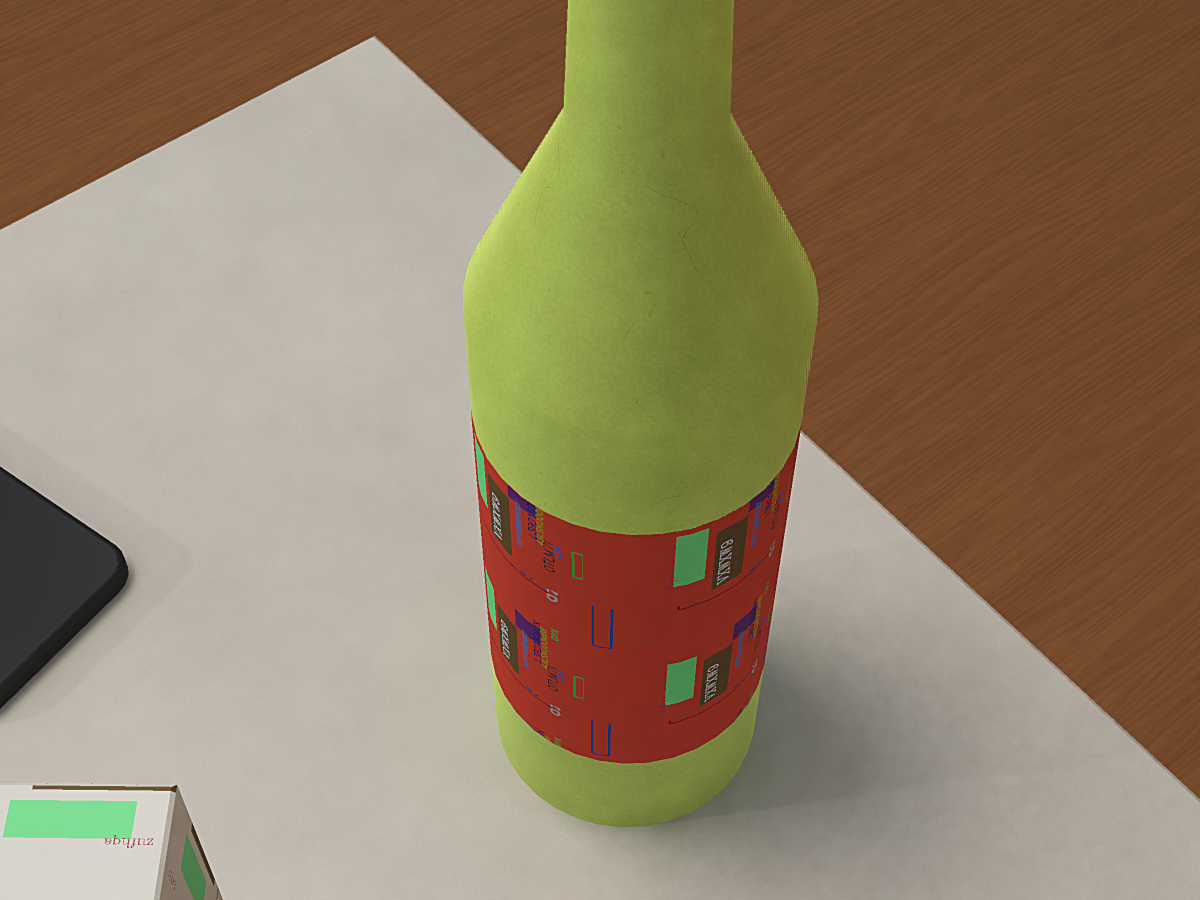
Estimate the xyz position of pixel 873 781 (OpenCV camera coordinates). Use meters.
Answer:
(0.078, 0.095, 0.539)

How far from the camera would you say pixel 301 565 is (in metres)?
0.581

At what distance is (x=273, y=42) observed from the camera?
1.889 meters

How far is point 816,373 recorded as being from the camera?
164.5 cm

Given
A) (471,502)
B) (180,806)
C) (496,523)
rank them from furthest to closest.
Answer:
(471,502) → (496,523) → (180,806)

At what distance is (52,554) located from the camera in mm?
573

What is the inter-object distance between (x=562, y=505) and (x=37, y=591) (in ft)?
0.748

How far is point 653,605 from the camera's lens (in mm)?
433

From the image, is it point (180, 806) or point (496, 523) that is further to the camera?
point (496, 523)

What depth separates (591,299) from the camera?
0.366 m

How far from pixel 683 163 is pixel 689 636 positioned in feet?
0.457

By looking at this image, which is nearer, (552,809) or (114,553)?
(552,809)

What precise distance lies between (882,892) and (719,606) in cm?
12.4

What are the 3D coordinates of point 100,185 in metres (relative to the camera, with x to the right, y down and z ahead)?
(-0.179, -0.095, 0.675)

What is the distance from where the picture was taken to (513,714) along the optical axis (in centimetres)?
51.1

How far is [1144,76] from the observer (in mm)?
1867

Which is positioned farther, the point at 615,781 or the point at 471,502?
the point at 471,502

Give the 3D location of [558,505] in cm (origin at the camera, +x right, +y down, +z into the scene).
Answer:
(-0.9, 1.2, 40.7)

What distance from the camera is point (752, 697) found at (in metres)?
0.512

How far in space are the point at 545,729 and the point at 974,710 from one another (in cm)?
13.6

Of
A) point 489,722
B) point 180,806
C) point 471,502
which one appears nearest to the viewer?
point 180,806

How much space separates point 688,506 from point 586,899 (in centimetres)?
16.2

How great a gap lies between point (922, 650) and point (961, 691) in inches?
0.68
